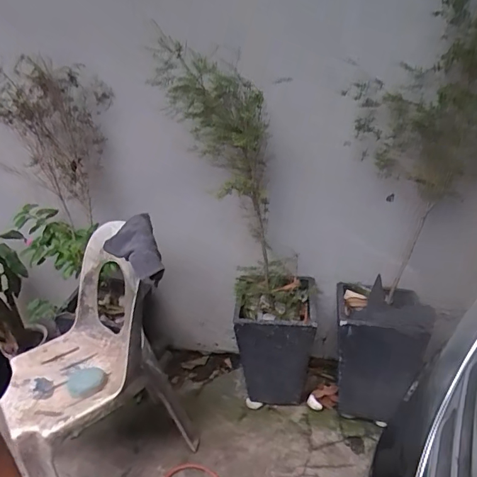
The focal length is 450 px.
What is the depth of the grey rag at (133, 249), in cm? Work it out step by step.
Edge pixels: (105, 242), (157, 284)
Actual span ≈ 19.8 cm
Span in pixels = √((157 − 105)² + (284 − 242)²) = 67 px
Distance from the camera = focal length × actual span ÷ span in pixels = 450 × 19.8 ÷ 67 = 133.0 cm
